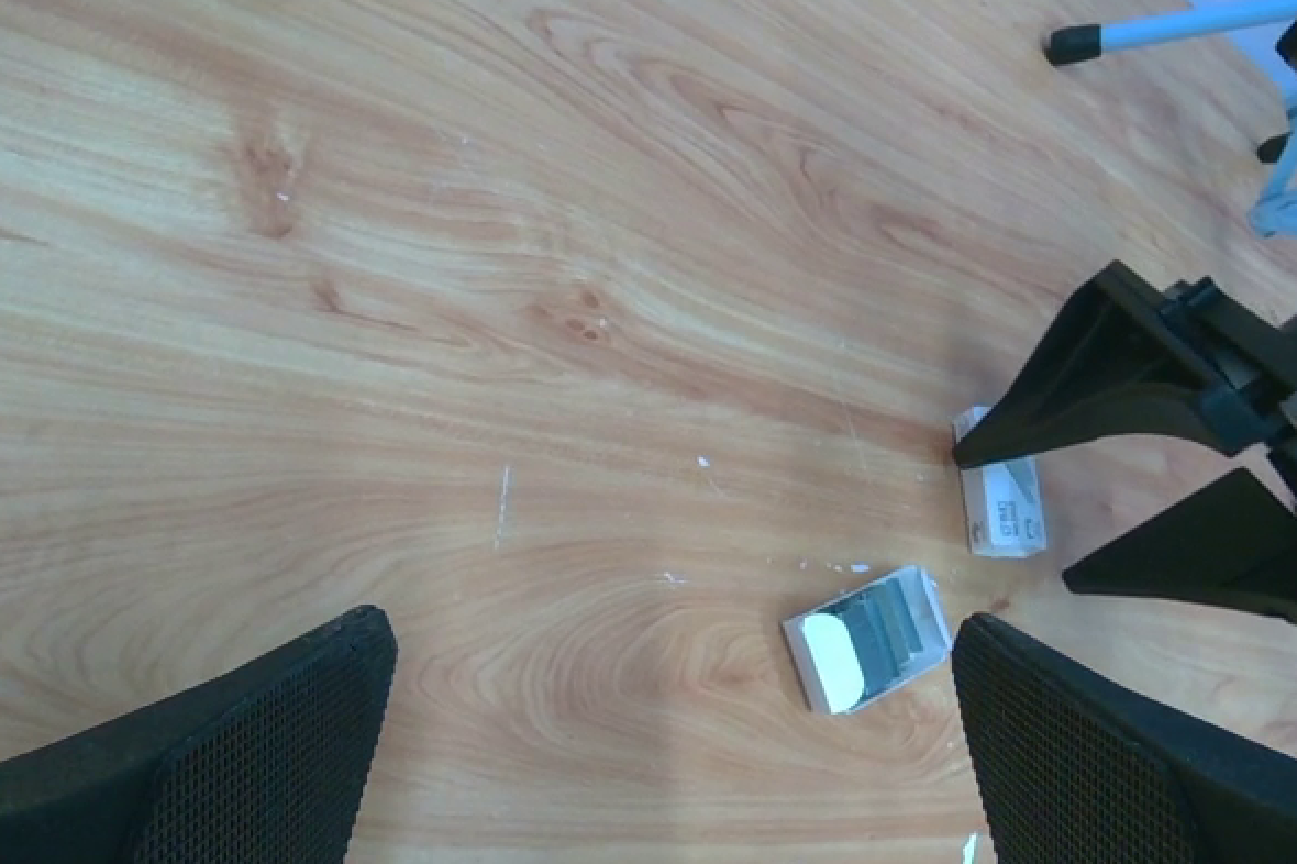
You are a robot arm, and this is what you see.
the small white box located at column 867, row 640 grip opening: 3.3 cm
